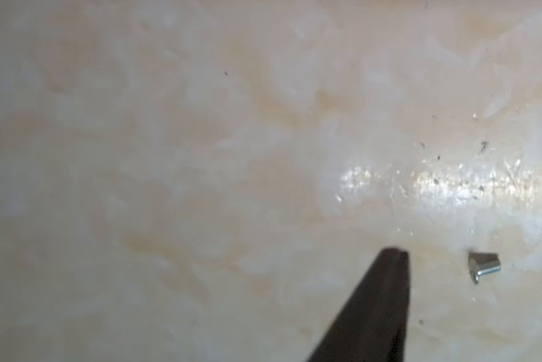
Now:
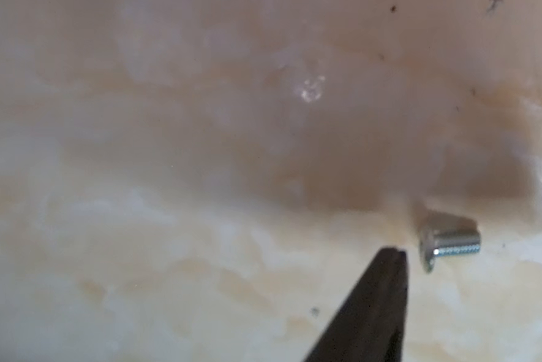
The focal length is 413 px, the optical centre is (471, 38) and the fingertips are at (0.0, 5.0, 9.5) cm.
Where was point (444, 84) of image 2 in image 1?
[467, 188]
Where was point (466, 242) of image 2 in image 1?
[493, 265]
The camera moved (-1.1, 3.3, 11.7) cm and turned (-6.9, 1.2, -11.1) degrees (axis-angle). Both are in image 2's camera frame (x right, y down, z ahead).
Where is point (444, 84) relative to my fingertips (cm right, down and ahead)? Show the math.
Match in image 1: (467, 188)
Lens distortion: small, but non-square pixels can throw off triangulation
Depth ≈ 10.2 cm
Right of the camera = (x - centre x) · depth / focal length = (444 - 471) · 10.2 / 413 = -0.7 cm
Down from the camera = (y - centre y) · depth / focal length = (84 - 38) · 10.2 / 413 = 1.1 cm
Offset = (right, down, depth) - fingertips = (-0.7, 1.1, 10.2) - (0.0, 5.0, 9.5) = (-0.7, -3.9, 0.7) cm
Is that point where the fingertips would close? no
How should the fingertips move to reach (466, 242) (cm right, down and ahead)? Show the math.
Match in image 1: (493, 265)
Lens distortion: small, but non-square pixels can throw off triangulation
Depth ≈ 11.2 cm
Right of the camera ≈ -0.2 cm
Down from the camera ≈ 5.2 cm
Offset = (right, down, depth) - fingertips = (-0.2, 5.2, 11.2) - (0.0, 5.0, 9.5) = (-0.2, 0.2, 1.7) cm
Is that point where the fingertips would close? maybe
